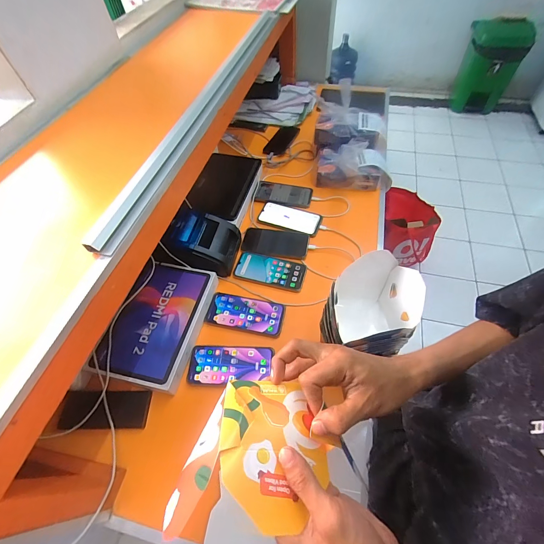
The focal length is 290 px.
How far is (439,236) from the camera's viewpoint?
188.5cm

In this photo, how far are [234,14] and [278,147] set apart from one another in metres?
0.388

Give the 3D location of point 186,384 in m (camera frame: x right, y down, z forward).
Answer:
(-0.166, 0.220, 0.568)

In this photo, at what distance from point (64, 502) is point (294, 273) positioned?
1.806 ft

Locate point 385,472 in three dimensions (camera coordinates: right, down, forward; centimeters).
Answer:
(16.2, 28.6, 41.6)

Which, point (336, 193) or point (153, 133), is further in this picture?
point (153, 133)

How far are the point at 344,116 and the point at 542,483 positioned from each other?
3.010ft

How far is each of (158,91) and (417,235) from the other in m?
1.348

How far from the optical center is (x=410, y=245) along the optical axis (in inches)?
62.46

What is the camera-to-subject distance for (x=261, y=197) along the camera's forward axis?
861 millimetres

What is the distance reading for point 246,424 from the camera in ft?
0.829

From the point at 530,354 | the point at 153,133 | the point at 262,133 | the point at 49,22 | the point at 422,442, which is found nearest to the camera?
the point at 530,354

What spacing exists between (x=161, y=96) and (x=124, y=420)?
42.80 inches

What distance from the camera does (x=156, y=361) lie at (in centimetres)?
56.2

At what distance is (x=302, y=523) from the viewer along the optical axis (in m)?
0.221

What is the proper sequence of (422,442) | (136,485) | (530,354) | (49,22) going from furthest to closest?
(49,22) → (136,485) → (422,442) → (530,354)

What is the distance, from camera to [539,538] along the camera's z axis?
0.193 meters

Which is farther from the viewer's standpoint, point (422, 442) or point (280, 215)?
point (280, 215)

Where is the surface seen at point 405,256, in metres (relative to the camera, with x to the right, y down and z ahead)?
(0.758, -0.090, 1.659)

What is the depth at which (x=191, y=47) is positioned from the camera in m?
0.968

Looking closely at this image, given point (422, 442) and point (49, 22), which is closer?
point (422, 442)

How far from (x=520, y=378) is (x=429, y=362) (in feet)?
0.239

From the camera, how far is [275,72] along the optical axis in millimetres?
1148
